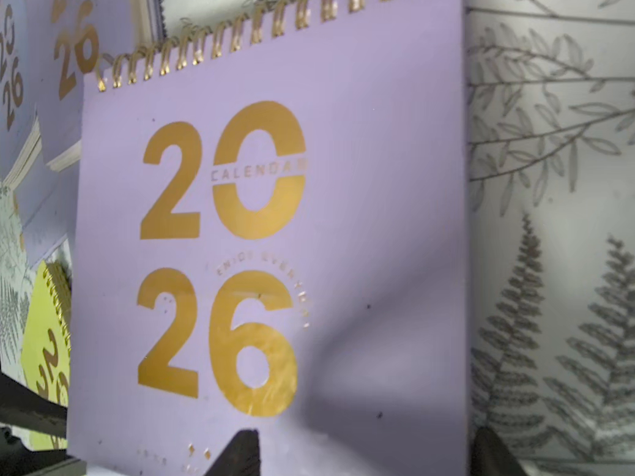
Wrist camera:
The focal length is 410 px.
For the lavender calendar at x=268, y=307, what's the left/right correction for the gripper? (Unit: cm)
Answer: left by 2.6cm
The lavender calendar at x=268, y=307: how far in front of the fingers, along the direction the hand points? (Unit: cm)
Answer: 3.1cm
